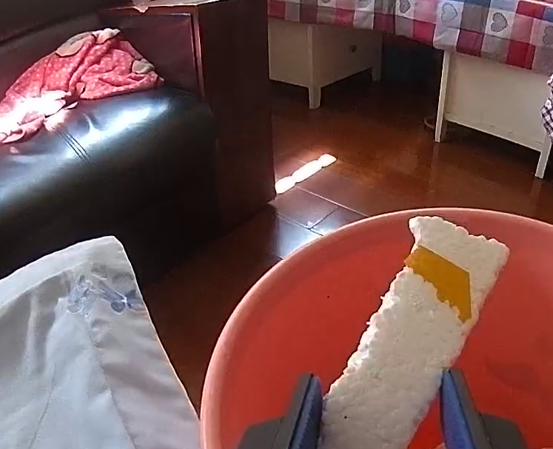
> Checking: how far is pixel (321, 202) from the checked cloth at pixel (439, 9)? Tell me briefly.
Just about 65.6 centimeters.
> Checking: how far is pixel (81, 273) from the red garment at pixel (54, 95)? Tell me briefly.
Just about 88.4 centimeters.
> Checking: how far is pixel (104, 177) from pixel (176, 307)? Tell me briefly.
Just about 31.1 centimeters.
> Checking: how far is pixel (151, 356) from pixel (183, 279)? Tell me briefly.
Just about 78.7 centimeters.
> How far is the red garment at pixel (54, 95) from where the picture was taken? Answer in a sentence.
It's 96.0 centimeters away.
